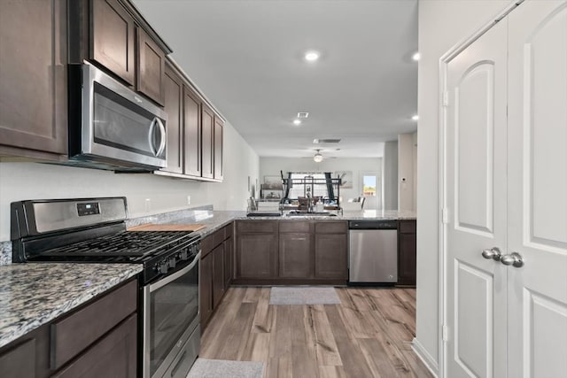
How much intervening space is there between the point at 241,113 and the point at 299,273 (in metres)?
2.73

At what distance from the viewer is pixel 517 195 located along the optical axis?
1250 millimetres

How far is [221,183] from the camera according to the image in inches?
205

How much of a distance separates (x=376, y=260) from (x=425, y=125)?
85.3 inches

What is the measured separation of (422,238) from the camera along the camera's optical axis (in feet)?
7.08

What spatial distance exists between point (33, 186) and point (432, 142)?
2358 millimetres

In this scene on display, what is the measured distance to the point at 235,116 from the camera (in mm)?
5031

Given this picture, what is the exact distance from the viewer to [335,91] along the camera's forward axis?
3.78 meters

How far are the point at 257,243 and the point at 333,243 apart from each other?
3.23 ft

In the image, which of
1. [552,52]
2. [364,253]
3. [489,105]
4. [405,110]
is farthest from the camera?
[405,110]

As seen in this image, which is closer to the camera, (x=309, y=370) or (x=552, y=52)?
(x=552, y=52)

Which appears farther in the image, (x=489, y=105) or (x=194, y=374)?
(x=194, y=374)

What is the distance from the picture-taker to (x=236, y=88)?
3656 millimetres

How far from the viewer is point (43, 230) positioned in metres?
1.47

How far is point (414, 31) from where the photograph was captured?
7.79ft

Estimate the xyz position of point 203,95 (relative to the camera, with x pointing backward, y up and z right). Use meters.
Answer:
(-3.89, 1.24, -1.06)

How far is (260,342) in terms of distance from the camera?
239cm

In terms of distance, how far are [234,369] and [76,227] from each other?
136cm

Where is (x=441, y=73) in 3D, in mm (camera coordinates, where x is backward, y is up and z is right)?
(-1851, 726, 997)

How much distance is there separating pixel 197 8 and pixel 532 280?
2476 millimetres

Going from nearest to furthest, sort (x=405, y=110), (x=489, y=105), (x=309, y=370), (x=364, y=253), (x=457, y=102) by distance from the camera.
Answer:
1. (x=489, y=105)
2. (x=457, y=102)
3. (x=309, y=370)
4. (x=364, y=253)
5. (x=405, y=110)

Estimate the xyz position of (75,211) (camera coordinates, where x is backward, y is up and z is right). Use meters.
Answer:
(-1.71, -0.13, -1.21)

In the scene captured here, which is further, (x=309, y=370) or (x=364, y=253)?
(x=364, y=253)
